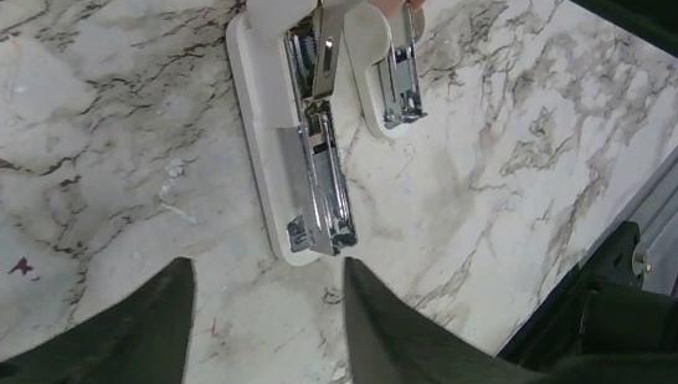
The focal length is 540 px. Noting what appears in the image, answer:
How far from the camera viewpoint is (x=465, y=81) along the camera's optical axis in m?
0.308

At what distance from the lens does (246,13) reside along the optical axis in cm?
19.4

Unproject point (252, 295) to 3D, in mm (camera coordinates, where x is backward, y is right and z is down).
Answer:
(-225, -37, 44)

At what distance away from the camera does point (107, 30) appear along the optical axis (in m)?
0.174

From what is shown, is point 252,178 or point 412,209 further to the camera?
point 412,209

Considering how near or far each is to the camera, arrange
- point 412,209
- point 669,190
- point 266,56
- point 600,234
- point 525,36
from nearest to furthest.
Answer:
point 266,56, point 412,209, point 525,36, point 600,234, point 669,190

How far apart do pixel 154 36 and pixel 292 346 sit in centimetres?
14.4

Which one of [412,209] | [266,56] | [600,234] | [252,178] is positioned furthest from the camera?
[600,234]

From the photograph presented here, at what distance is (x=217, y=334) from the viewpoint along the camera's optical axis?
21.5cm

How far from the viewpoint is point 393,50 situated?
0.237m

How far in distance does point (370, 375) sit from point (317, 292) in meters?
0.152

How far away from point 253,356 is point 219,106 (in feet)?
0.351

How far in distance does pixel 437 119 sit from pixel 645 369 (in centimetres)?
26.7

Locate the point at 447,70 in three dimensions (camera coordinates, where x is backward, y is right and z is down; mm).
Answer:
(-297, 58, -66)

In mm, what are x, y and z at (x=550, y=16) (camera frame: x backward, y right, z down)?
(-364, 137, -114)

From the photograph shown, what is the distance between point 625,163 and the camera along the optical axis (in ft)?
1.541

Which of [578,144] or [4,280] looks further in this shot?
[578,144]

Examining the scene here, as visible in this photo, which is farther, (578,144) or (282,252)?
(578,144)

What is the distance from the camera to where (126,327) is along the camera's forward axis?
9.1 centimetres

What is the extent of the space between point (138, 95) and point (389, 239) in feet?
0.486

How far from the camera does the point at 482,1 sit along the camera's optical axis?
12.30 inches

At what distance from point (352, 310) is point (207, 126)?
0.352 feet

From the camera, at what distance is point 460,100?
30.8cm
